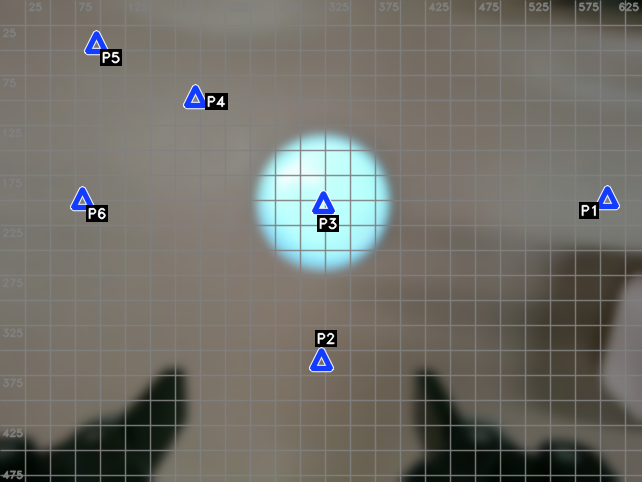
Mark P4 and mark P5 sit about 16.5 centimeters from each other.
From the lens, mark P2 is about 59.0 centimeters away.
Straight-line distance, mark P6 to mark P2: 44.0 centimeters.
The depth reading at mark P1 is 52.8 centimeters.
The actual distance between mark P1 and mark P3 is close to 39.0 centimeters.
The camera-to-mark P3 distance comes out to 55.5 centimeters.
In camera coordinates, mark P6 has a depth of 59.0 centimeters.
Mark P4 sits 55.8 centimeters from the camera.
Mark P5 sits 56.0 centimeters from the camera.
